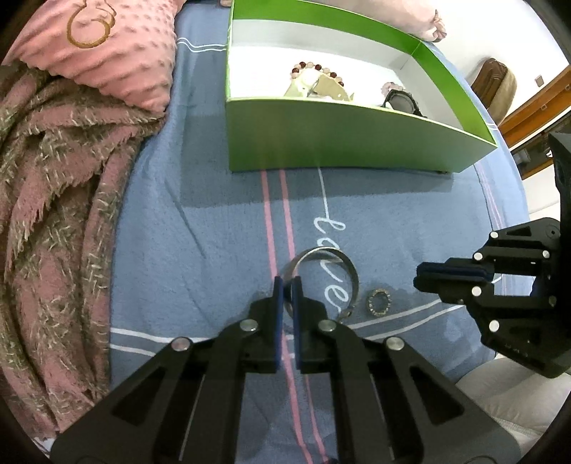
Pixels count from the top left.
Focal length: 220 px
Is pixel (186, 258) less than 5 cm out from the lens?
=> nope
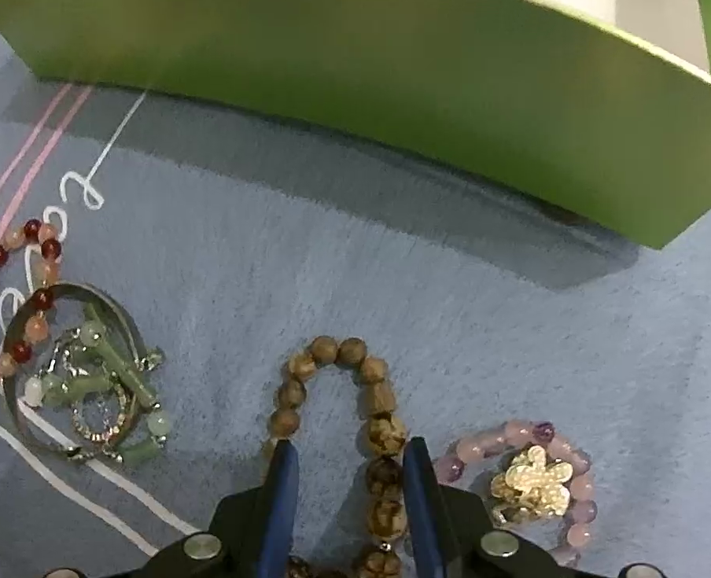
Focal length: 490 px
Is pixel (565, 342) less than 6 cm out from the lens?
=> nope
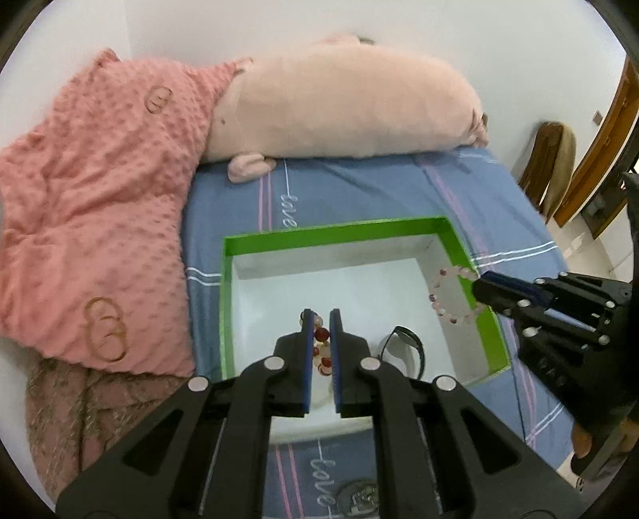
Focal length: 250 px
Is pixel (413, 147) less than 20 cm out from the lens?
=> nope
